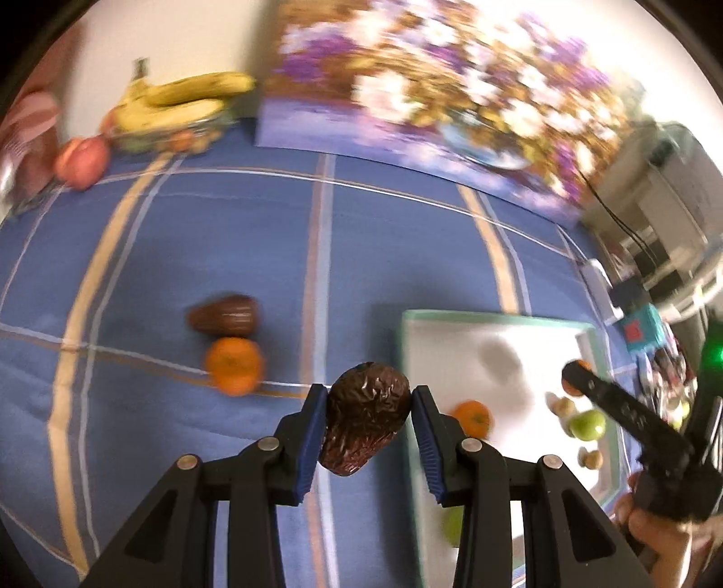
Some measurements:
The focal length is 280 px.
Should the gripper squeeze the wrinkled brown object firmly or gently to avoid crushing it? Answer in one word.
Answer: Gently
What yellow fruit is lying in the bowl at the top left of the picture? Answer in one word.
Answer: Bananas
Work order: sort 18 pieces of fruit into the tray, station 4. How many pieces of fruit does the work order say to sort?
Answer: 18 pieces
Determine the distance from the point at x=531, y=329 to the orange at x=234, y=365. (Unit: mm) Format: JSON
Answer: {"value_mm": 285}
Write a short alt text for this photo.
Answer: Gripper holding a wrinkled brown fruit over a blue tablecloth
